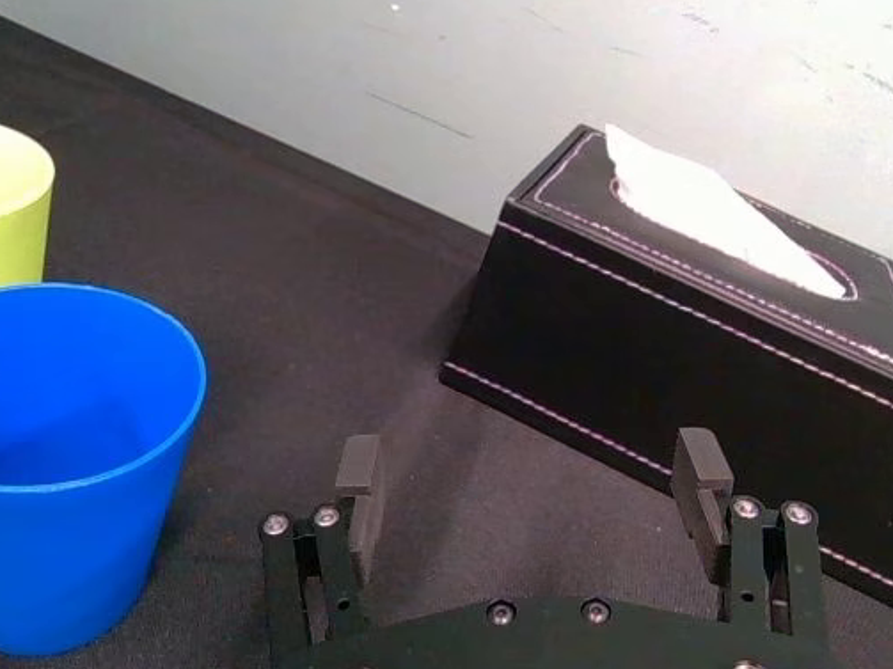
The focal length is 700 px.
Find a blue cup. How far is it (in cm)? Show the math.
Position in the image: (57, 396)
Edge pixels: (57, 284), (57, 652)
Span in pixels = 652 - 284 = 368 px
Physical span: about 9.4 cm
Depth = focal length * physical span / span in pixels = 700 * 9.4 / 368 = 17.9 cm
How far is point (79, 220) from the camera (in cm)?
32.8
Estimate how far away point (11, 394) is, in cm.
18.0
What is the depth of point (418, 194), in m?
0.74
